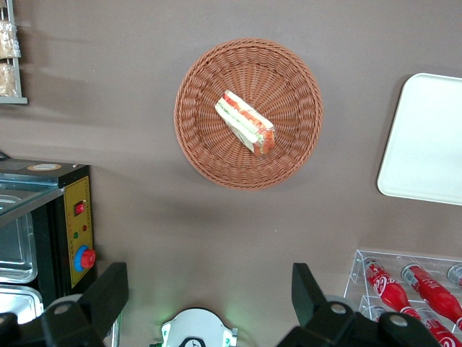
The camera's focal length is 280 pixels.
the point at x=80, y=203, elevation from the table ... 6 cm.
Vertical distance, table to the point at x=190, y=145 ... 4 cm.
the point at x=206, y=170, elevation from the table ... 6 cm.
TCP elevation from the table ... 47 cm.
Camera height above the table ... 62 cm.
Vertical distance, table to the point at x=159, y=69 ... 0 cm.
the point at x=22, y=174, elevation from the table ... 12 cm.
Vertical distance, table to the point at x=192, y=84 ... 4 cm.
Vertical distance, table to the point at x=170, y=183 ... 0 cm.
